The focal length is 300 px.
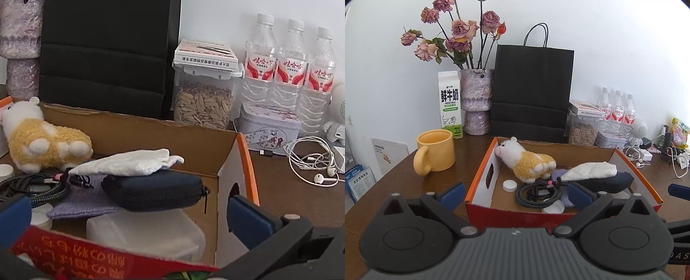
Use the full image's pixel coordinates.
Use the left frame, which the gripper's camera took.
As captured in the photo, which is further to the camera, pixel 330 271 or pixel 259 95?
pixel 259 95

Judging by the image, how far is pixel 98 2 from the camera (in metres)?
0.481

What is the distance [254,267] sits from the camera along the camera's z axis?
0.220 feet

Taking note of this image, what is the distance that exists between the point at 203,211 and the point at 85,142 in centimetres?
15.9

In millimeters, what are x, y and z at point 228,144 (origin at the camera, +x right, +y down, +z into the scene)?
(71, 7, 381)

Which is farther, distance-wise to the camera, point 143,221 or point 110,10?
point 110,10

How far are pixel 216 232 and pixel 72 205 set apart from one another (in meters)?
0.147

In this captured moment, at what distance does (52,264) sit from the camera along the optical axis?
7.61 inches

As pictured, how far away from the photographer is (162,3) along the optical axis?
454 millimetres

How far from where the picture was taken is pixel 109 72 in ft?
1.714

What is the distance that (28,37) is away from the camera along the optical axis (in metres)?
0.522

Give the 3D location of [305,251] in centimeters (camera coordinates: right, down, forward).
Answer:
(4.3, 3.5, 8.6)

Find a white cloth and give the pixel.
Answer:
(130, 162)

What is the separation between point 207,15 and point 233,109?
0.634ft

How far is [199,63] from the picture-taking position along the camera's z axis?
443 millimetres

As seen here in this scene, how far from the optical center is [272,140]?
492 millimetres

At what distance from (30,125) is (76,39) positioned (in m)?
0.260

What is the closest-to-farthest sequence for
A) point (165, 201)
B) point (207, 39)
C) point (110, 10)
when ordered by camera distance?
point (165, 201), point (110, 10), point (207, 39)
